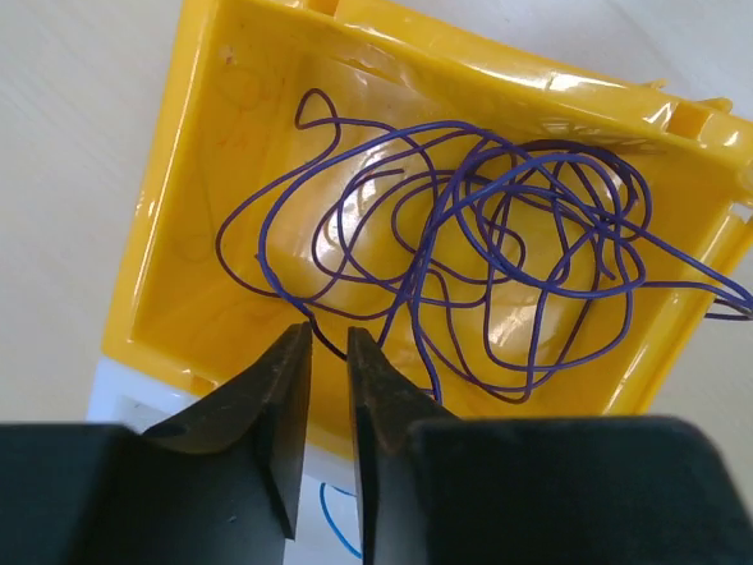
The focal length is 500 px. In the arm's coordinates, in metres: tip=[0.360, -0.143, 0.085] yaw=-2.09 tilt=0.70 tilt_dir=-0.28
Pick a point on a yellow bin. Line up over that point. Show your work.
Yellow bin: at (269, 32)
Where the gripper would land: (361, 287)
Error right in the image ≈ -0.023 m
Error up in the image ≈ 0.089 m
Image right, in the arm's axes = (cos(yaw), sin(yaw)) = (cos(-2.09), sin(-2.09)) = (-0.496, -0.868)
Image up, in the arm's axes = (-sin(yaw), cos(yaw)) = (0.868, -0.496)
Move = error right × image right + error up × image up = -0.023 × (-0.496, -0.868) + 0.089 × (0.868, -0.496) = (0.089, -0.024) m
Target = tip + move = (0.360, -0.143) + (0.089, -0.024) = (0.449, -0.167) m
Distance to move = √(0.089² + (-0.024)²) = 0.092 m
Already lined up (within 0.02 m)? 0.092 ≥ 0.02, so no
